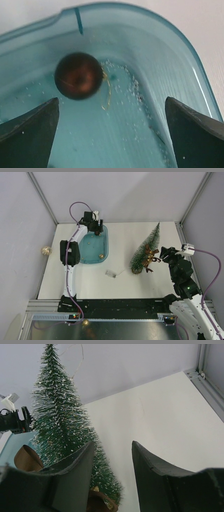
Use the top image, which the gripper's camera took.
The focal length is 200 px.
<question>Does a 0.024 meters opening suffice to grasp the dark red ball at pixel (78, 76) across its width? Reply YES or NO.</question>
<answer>NO</answer>
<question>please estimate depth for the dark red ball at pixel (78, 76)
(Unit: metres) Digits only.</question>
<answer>0.184</answer>
